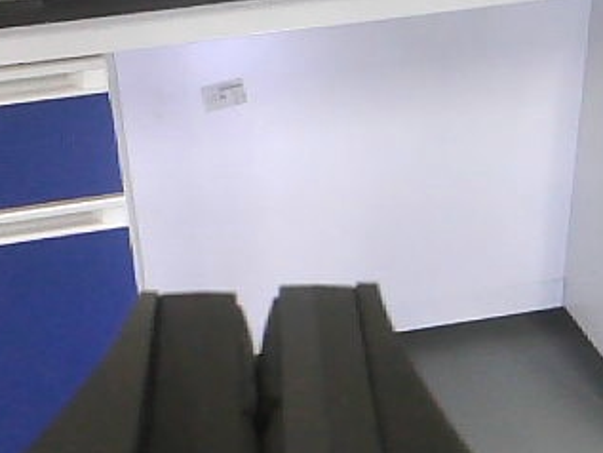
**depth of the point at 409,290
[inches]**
59.7 in

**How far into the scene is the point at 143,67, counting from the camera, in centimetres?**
122.6 cm

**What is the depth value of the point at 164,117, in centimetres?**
127.1 cm

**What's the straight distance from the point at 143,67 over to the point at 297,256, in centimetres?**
39.0 cm

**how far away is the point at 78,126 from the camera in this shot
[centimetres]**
87.1 cm

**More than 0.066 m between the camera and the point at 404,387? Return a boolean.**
true

